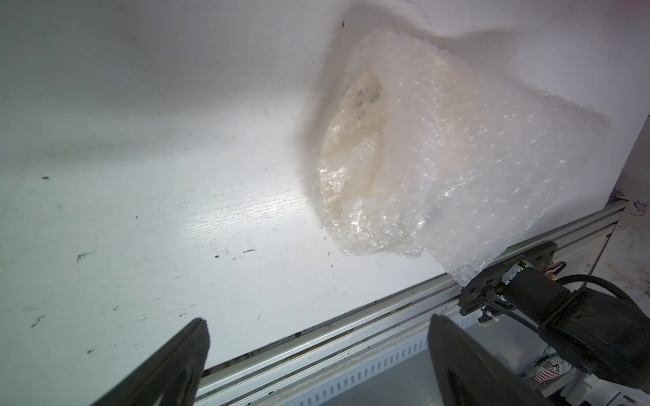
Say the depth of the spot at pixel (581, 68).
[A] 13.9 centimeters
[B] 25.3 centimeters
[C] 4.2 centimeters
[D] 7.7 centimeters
B
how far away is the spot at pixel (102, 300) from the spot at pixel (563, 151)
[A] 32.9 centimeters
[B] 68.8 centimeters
A
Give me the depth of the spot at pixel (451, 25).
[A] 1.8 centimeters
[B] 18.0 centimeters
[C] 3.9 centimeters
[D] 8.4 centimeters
B
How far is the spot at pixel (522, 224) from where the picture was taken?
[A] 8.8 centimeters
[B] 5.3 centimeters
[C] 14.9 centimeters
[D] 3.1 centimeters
C
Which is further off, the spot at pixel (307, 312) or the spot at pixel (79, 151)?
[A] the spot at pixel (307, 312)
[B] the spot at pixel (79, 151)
A
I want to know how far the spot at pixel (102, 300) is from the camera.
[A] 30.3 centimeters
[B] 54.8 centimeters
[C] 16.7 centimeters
C
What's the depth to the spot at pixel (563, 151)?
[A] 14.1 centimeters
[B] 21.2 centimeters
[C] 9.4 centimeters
A
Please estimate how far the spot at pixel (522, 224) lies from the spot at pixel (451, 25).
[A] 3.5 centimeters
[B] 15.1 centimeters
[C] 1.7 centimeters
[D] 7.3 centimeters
B
